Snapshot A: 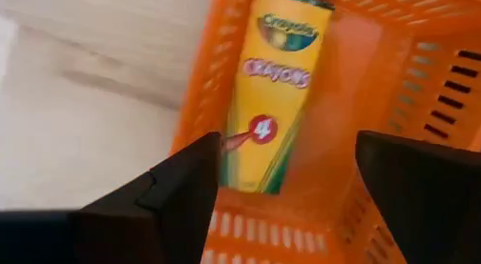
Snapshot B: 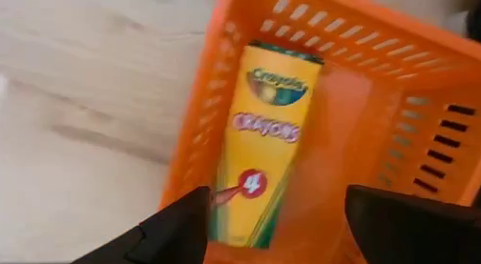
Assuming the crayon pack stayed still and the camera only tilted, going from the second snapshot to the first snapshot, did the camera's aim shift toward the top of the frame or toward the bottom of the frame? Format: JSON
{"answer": "toward the bottom of the frame"}
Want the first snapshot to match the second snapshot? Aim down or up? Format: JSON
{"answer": "up"}
